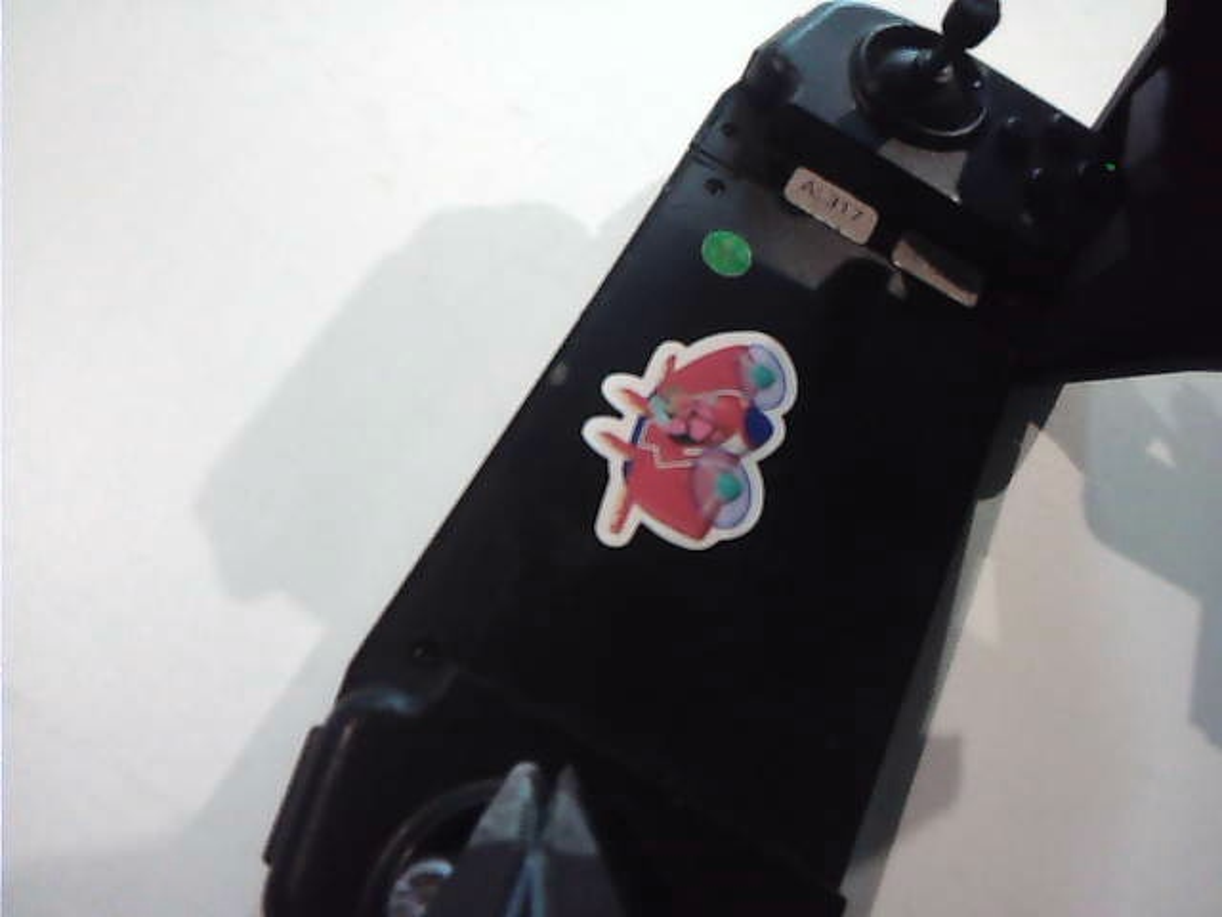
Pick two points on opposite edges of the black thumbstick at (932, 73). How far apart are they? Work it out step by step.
Physical size ≈ 2.7 cm
Edge pixels: (852, 73), (980, 73)
Size in the image = 980 − 852 = 128 px
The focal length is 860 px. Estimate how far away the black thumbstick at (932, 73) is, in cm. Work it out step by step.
Distance = focal length × physical size ÷ size in the image = 860 × 2.7 ÷ 128 = 18.1 cm
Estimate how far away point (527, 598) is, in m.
0.130
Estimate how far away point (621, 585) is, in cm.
13.4
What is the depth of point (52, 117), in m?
0.167
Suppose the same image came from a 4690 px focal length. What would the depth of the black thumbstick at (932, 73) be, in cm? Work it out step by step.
Distance = focal length × physical size ÷ size in the image = 4690 × 2.7 ÷ 128 = 98.9 cm
